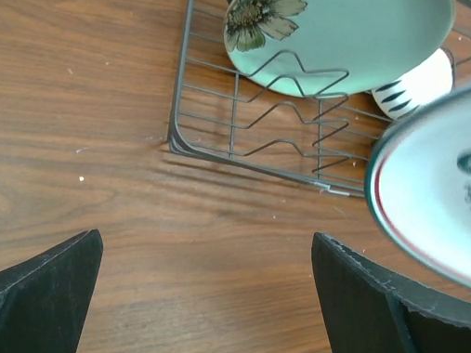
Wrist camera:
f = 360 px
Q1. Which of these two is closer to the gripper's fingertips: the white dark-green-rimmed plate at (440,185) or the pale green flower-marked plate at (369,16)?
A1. white dark-green-rimmed plate

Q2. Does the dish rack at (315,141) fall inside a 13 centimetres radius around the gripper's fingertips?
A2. Nope

